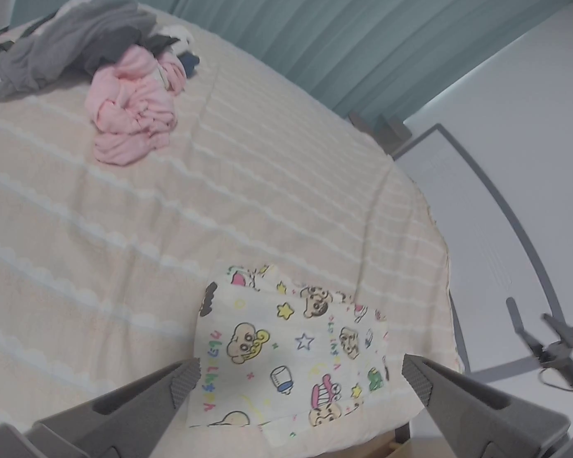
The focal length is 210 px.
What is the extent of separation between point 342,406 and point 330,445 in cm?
7.3

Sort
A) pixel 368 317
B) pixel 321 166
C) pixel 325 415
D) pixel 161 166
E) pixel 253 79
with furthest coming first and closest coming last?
pixel 253 79
pixel 321 166
pixel 368 317
pixel 161 166
pixel 325 415

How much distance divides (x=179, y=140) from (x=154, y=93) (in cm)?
9.5

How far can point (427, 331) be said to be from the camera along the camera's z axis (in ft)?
1.605

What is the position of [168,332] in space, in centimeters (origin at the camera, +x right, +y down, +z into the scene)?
(-12.9, 10.8, 19.7)

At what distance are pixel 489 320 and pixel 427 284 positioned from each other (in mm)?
407

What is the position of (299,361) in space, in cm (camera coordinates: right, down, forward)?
(1.4, 15.8, 22.6)

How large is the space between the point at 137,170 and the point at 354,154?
0.847 metres

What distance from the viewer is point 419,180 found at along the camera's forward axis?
116.9cm

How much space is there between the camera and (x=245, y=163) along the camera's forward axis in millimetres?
434

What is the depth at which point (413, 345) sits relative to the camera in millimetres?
433

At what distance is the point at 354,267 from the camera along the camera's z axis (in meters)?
0.463

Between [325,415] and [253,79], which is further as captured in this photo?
[253,79]

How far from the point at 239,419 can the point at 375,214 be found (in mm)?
649

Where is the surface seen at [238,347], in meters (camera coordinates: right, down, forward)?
(-0.053, 0.125, 0.204)

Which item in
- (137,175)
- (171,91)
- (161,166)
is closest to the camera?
(137,175)

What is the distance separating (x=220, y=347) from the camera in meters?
0.198

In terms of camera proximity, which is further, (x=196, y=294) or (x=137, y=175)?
(x=137, y=175)

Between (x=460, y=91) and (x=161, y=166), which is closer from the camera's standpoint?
(x=161, y=166)

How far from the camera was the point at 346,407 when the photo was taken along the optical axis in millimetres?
240

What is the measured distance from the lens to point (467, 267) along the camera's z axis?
76.2cm

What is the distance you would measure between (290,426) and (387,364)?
0.262m

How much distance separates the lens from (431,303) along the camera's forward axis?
557mm
